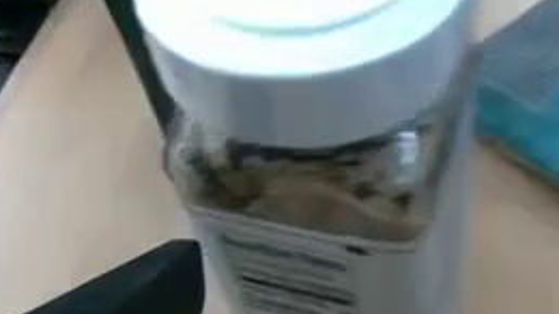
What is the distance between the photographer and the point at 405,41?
0.078m

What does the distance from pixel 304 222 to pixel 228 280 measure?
0.030 m

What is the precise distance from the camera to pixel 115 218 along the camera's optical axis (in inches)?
8.10

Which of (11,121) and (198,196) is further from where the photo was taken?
(11,121)

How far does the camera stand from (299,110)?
0.084 metres

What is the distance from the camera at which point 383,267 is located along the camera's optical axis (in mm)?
107

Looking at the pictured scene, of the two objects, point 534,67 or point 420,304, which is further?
point 534,67

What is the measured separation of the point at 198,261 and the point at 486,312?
92mm

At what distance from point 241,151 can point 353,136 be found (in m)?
0.020

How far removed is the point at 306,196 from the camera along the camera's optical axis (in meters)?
0.100

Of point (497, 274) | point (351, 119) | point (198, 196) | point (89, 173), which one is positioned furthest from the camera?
point (89, 173)

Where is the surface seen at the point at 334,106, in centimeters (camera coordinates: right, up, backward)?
(0.7, 0.6, -8.3)

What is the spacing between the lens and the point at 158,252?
0.335 ft

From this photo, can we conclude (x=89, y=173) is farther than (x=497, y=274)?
Yes

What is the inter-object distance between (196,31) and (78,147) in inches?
5.86

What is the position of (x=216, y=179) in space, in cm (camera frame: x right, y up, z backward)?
(-0.9, -0.3, -10.5)

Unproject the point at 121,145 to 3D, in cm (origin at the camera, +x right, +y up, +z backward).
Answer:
(-4.7, 0.4, -22.3)

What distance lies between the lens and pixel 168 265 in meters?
0.096

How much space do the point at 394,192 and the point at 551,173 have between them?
0.099m

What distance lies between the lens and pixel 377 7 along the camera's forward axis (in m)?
0.081

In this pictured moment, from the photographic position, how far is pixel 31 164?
0.224 metres

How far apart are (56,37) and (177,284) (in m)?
0.188

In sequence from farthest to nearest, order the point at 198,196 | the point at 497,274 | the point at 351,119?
the point at 497,274 > the point at 198,196 > the point at 351,119
